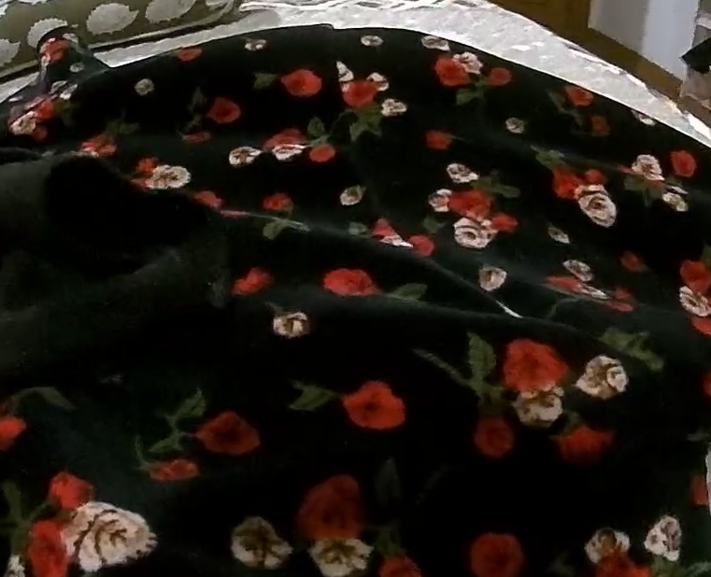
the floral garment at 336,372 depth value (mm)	130
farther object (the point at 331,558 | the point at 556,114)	point at 556,114
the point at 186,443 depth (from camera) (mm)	122
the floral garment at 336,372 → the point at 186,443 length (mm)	38
